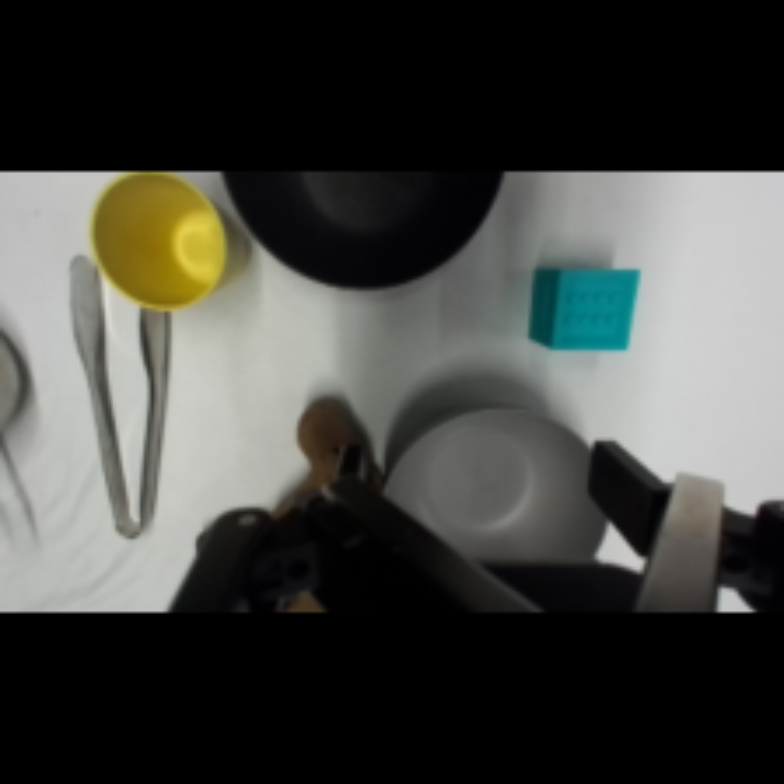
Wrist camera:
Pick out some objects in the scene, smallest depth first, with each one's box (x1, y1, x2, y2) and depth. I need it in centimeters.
- teal block: [528, 270, 640, 350]; 29.0 cm
- yellow cup: [91, 172, 248, 312]; 30.7 cm
- black pan: [224, 172, 504, 290]; 31.7 cm
- metal tongs: [70, 256, 172, 539]; 33.0 cm

